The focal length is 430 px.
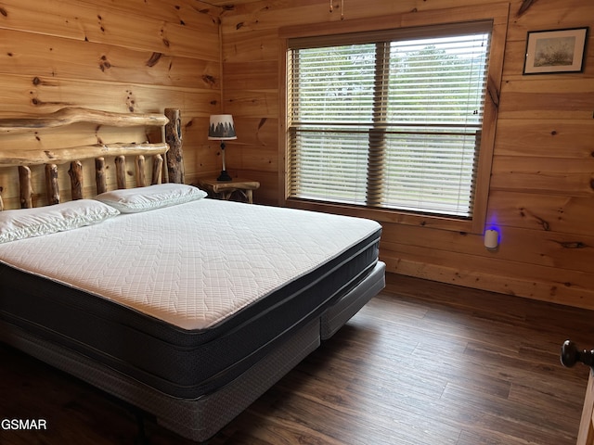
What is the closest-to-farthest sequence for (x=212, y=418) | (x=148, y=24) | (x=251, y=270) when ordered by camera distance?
(x=212, y=418), (x=251, y=270), (x=148, y=24)

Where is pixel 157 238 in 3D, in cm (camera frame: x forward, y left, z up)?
(242, 79, -9)

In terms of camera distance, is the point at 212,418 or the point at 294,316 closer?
the point at 212,418

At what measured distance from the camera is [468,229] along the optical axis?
335 cm

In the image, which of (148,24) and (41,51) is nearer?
(41,51)

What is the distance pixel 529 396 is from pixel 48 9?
12.1 ft

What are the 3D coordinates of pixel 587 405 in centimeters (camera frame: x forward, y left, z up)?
(94, -64, -40)

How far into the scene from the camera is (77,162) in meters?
3.07

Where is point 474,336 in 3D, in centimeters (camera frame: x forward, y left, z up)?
(266, -110, -70)

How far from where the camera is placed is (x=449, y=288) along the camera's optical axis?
3.42 metres

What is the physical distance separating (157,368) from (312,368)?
99 centimetres

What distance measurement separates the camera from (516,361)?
93.9 inches

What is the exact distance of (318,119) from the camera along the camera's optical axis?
155 inches

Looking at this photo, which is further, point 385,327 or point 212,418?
point 385,327

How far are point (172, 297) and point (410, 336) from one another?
160 centimetres

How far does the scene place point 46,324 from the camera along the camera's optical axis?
6.34ft

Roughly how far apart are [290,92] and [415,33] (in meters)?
1.24

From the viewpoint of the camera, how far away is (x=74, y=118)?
3.00 metres

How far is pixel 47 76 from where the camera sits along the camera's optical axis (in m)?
2.93

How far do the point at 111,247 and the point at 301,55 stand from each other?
8.46 ft

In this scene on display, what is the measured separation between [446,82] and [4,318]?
10.6 ft

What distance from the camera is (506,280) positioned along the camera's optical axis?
3.29 meters

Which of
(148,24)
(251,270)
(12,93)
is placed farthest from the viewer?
(148,24)
